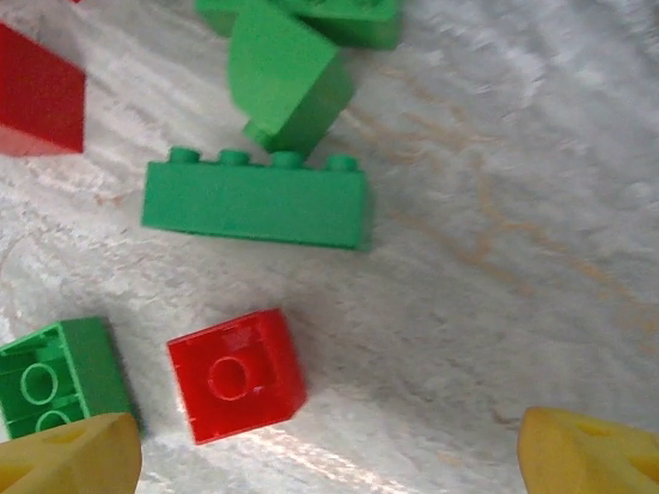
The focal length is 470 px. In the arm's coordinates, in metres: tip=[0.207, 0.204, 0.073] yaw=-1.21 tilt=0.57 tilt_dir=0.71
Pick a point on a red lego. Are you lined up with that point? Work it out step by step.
Red lego: at (237, 374)
Spot straight below the gripper: (368, 383)
Gap right in the image ≈ -0.036 m
Gap up in the image ≈ 0.005 m
Image right, in the arm's axes = (cos(yaw), sin(yaw)) = (cos(-1.21), sin(-1.21)) = (0.353, -0.936)
Image up, in the arm's axes = (-sin(yaw), cos(yaw)) = (0.936, 0.353)
Move = gap right × image right + gap up × image up = -0.036 × (0.353, -0.936) + 0.005 × (0.936, 0.353) = (-0.008, 0.035) m
Target = tip + move = (0.207, 0.204) + (-0.008, 0.035) = (0.199, 0.239) m
Length of the move = √((-0.008)² + 0.035²) = 0.036 m
Lined up (within 0.02 m)? 0.036 ≥ 0.02, so no
